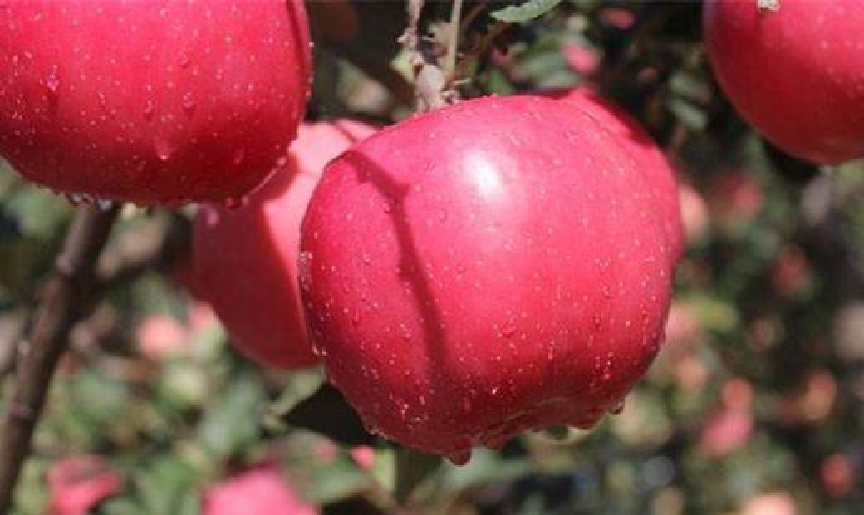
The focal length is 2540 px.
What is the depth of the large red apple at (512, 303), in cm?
53.7
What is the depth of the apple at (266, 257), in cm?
65.0
